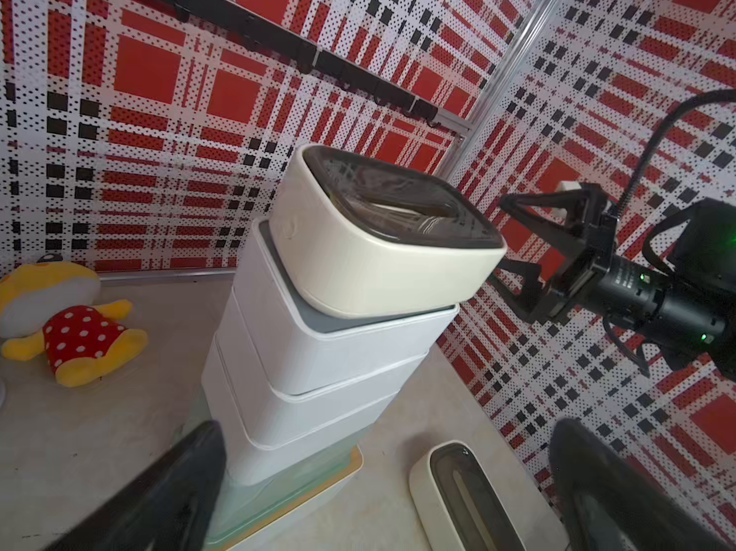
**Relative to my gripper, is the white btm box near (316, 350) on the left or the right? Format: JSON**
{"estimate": "left"}

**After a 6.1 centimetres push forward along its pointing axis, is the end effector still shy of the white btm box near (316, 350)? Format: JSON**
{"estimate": true}

